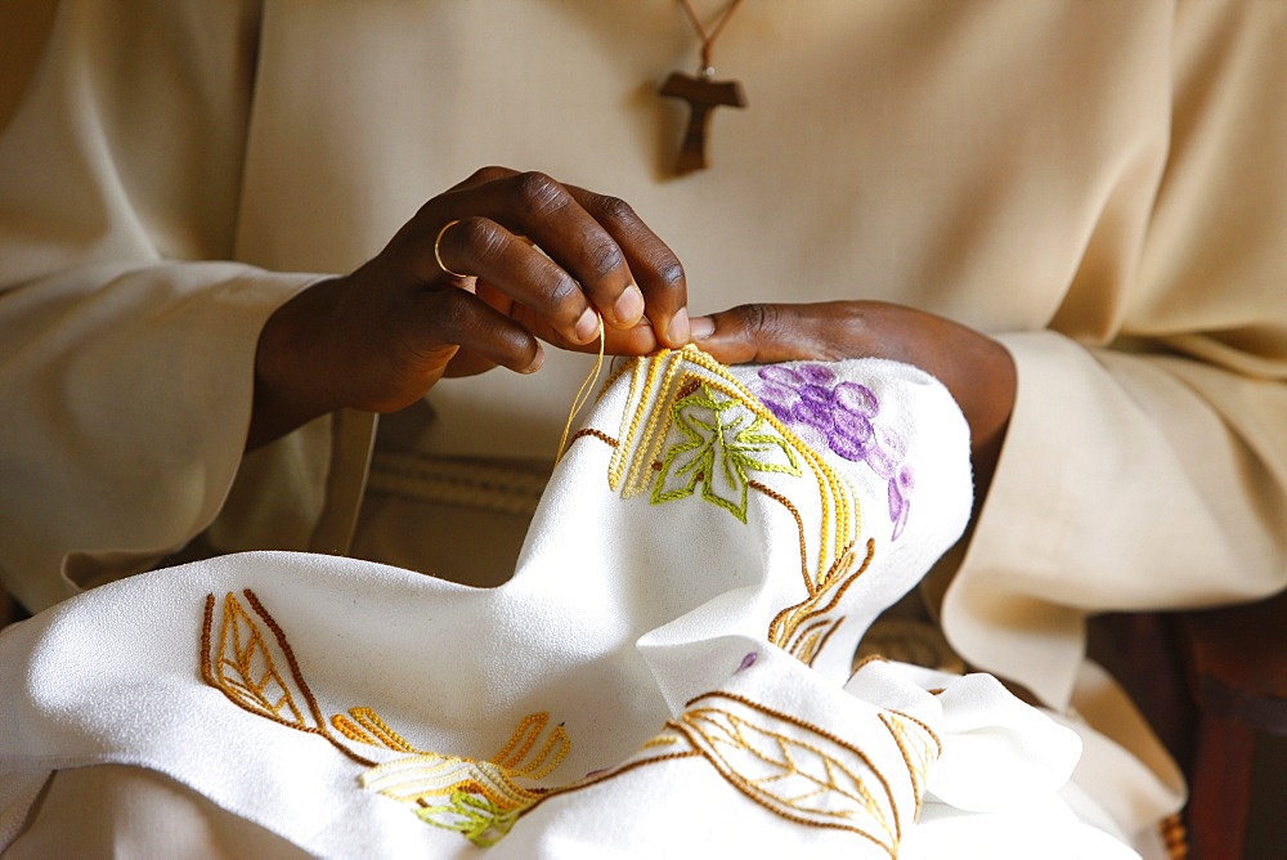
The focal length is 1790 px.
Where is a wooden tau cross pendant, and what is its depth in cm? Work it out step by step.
Position in the image: (699, 112)
Opposite edges: (686, 173), (707, 76)
Apparent size = √((707 - 686)² + (173 - 76)²) = 99 px
True size ≈ 4.1 cm
Distance from the camera = focal length · true size / apparent size = 1790 · 4.1 / 99 = 74.1 cm
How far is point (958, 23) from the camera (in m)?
0.757
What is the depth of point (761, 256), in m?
0.772
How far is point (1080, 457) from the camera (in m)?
0.730
